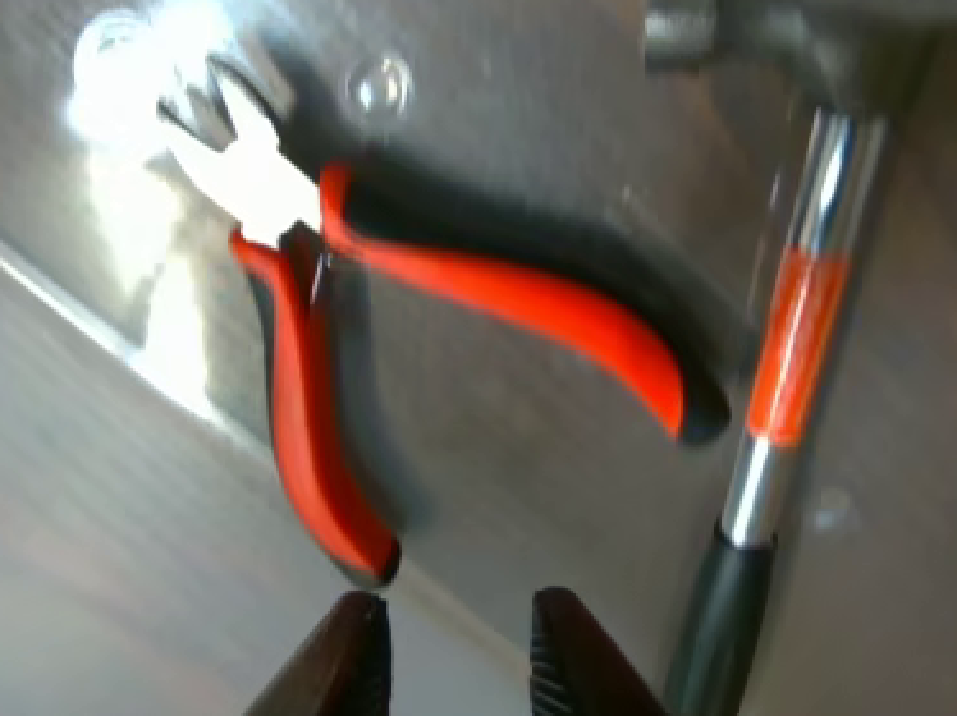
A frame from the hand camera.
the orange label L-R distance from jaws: right 6 centimetres
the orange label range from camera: 14 centimetres
